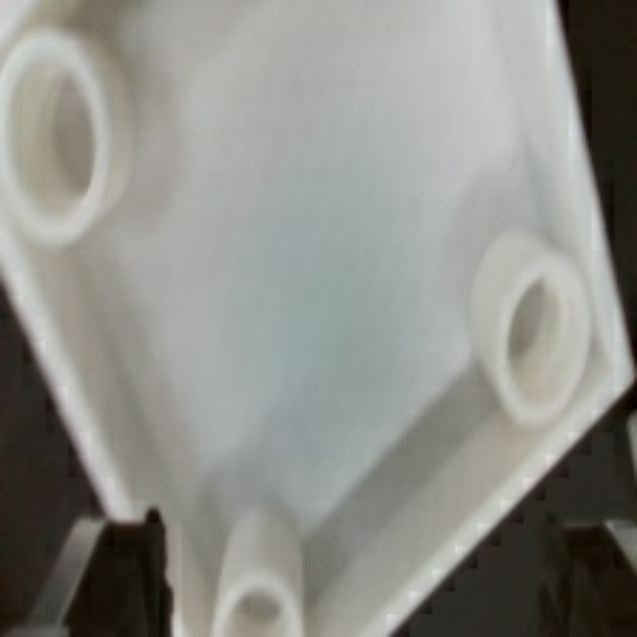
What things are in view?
White plastic part, dark gripper fingers

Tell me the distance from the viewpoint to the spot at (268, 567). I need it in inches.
6.2 inches

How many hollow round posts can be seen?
Three hollow round posts can be seen.

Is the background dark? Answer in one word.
Yes

